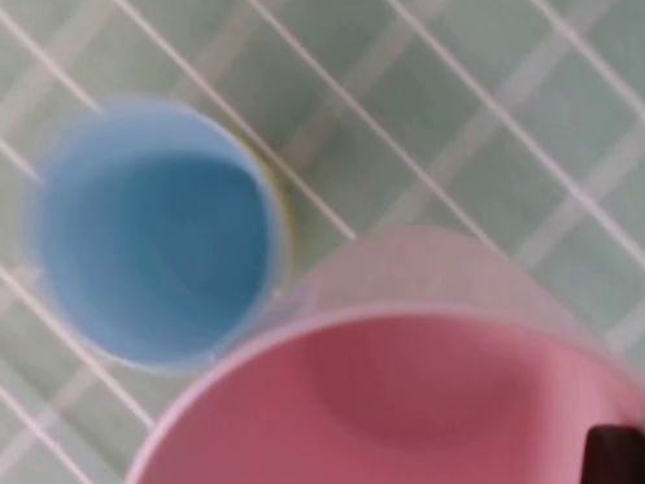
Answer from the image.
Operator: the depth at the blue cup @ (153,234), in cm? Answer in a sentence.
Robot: Its depth is about 30.7 cm.
